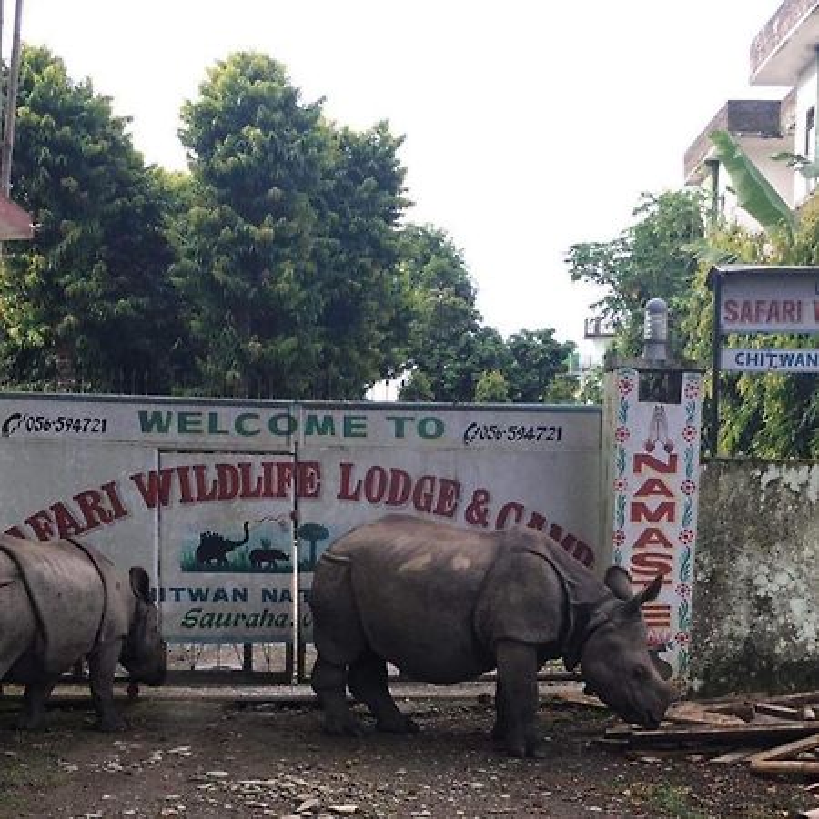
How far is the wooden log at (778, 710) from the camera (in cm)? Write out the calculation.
Edges: (754, 706), (800, 715)
True size ≈ 30.6 cm
Size in pixels = sqrt((800 - 754)^2 + (715 - 706)^2) = 47 px
Focal length ≈ 1160 px
Depth = focal length * true size / size in pixels = 1160 * 30.6 / 47 = 755.2 cm
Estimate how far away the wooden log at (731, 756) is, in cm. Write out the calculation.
Edges: (715, 764), (759, 749)
True size ≈ 27.5 cm
Size in pixels = sqrt((759 - 715)^2 + (764 - 749)^2) = 46 px
Depth = focal length * true size / size in pixels = 1160 * 27.5 / 46 = 693.5 cm
